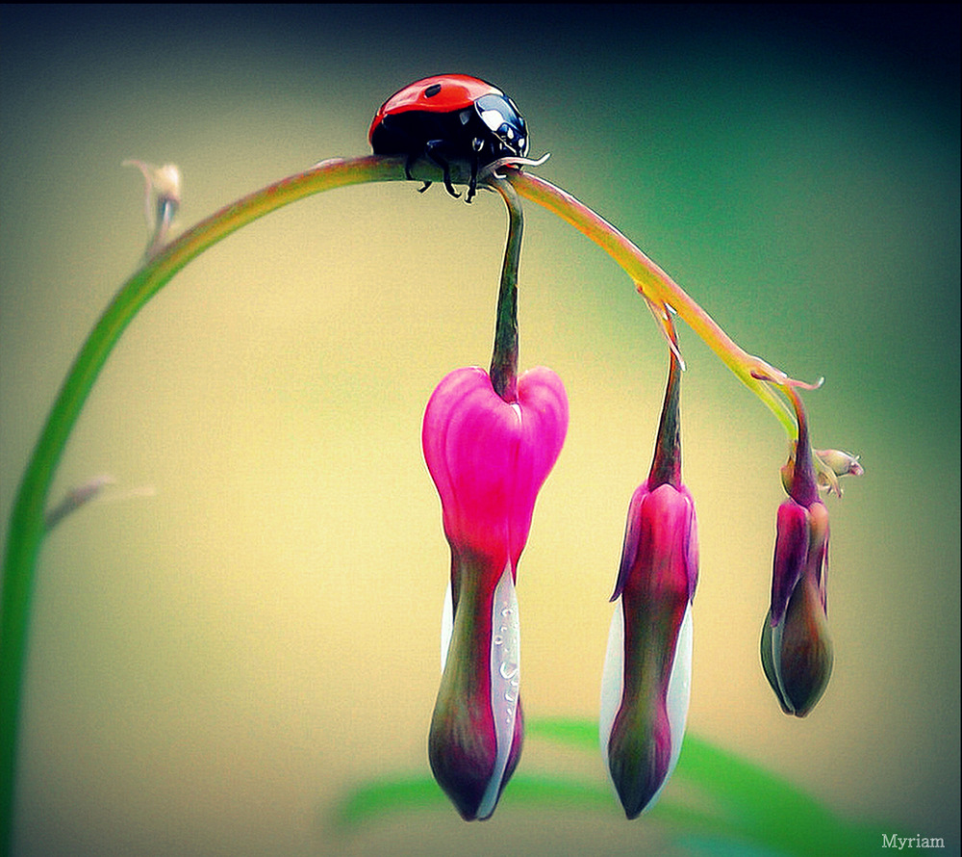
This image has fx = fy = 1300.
What depth does the camera see the drooping flower bud @ (653, 625) at (inches)? A rough figure will do. Return JSON.
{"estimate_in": 2}

